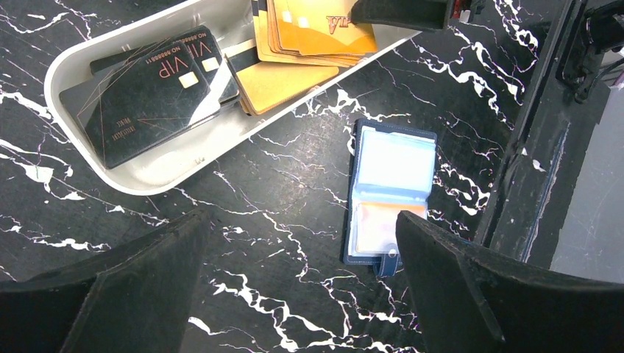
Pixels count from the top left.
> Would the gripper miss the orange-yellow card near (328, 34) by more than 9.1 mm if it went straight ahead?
yes
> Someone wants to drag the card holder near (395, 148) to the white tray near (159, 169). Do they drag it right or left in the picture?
left
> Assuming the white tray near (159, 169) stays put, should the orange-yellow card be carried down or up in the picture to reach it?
down
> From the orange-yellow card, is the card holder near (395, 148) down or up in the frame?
down
